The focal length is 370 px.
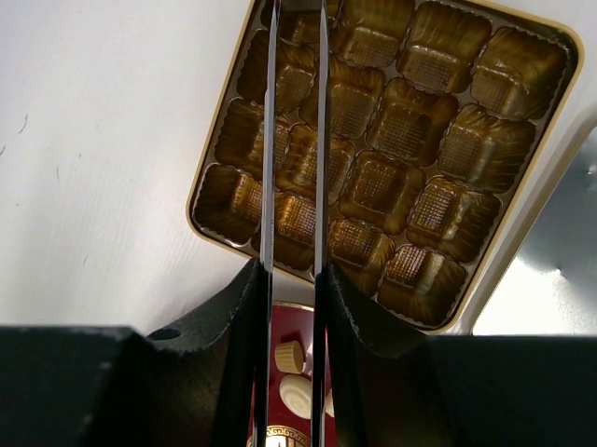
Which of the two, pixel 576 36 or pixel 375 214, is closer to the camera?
pixel 576 36

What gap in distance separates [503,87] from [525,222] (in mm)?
90

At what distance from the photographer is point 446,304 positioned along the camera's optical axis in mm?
218

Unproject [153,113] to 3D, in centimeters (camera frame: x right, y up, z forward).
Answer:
(-11.8, 8.9, 29.3)

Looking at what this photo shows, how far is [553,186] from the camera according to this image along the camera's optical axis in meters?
0.24

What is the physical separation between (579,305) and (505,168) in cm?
11.6

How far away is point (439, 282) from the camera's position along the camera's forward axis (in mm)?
240

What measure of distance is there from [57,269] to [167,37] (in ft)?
0.75

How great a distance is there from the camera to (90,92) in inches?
11.94

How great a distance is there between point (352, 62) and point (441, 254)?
0.14 metres

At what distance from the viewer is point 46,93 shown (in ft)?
1.02

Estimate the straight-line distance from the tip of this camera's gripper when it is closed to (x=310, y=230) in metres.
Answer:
0.12

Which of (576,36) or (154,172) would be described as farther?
(154,172)

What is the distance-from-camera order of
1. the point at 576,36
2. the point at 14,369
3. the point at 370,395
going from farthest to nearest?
1. the point at 576,36
2. the point at 370,395
3. the point at 14,369

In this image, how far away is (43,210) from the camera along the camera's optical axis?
0.33m

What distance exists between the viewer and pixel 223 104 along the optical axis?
223 millimetres

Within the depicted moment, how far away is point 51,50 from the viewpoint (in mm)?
306

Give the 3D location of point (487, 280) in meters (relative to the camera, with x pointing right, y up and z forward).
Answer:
(0.132, -0.041, 0.255)

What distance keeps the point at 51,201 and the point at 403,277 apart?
1.013 ft

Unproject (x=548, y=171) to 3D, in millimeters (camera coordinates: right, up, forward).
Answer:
(164, 34, 239)

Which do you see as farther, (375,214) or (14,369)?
(375,214)

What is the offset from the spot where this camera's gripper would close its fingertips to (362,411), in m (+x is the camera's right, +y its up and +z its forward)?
(0.014, -0.015, -0.086)

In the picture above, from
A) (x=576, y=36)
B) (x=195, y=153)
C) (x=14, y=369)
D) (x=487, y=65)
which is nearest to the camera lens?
(x=14, y=369)

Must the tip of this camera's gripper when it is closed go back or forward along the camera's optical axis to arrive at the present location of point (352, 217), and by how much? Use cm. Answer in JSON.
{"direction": "forward", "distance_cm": 10.8}

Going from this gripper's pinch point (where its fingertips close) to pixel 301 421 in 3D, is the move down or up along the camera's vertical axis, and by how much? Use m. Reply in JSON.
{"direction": "down", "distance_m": 0.143}

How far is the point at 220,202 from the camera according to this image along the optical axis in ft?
0.85

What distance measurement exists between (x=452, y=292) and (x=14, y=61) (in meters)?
0.40
